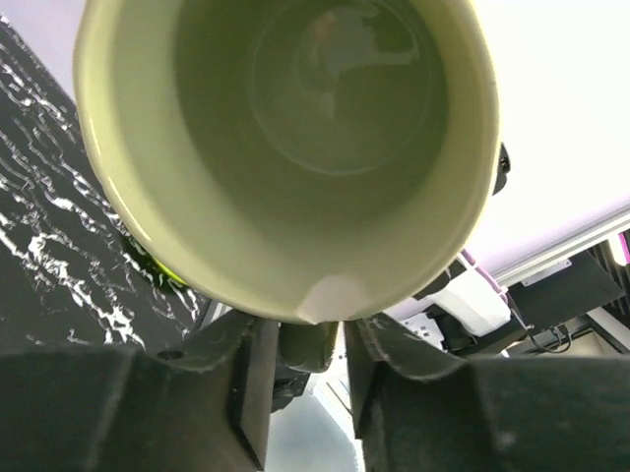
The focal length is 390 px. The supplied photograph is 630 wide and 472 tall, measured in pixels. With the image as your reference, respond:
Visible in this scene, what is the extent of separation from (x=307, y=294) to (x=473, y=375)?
72mm

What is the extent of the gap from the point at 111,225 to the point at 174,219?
47.1cm

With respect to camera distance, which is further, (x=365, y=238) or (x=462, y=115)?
(x=365, y=238)

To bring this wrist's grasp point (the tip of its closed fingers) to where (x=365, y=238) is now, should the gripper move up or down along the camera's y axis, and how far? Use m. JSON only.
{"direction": "up", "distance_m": 0.020}

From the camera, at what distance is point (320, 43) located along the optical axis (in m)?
0.136

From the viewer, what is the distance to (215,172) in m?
0.124

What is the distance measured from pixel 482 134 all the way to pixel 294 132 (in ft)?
0.290

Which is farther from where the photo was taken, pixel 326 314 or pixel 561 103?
pixel 561 103

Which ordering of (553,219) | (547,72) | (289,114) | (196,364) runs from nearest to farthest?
(196,364), (289,114), (547,72), (553,219)

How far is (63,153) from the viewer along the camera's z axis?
496 millimetres

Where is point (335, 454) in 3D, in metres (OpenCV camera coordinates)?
(0.038, 0.434, 0.768)

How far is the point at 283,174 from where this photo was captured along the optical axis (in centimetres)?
14.8

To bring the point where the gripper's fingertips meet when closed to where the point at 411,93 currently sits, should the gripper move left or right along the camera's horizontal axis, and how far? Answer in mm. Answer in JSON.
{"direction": "right", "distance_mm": 35}

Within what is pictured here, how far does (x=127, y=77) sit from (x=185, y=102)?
0.084 ft

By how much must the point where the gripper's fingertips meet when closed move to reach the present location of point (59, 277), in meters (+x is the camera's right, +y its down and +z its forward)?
(-0.263, 0.020, 0.243)

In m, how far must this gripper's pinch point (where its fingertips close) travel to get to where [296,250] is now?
0.035

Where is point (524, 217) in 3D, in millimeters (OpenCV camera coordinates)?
(407, -43, 747)

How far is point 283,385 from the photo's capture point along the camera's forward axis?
435 mm

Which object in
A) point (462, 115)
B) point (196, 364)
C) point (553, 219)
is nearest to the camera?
point (196, 364)

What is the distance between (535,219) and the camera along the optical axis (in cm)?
75.0

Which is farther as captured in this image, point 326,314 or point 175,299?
point 175,299

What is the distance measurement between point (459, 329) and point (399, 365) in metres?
0.493

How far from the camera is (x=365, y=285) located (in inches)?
4.03

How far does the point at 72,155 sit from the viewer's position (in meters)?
0.510

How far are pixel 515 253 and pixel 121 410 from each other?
857mm

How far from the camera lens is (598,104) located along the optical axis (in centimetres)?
66.6

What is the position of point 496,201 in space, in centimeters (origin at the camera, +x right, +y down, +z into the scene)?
(34.4, -7.4, 72.9)
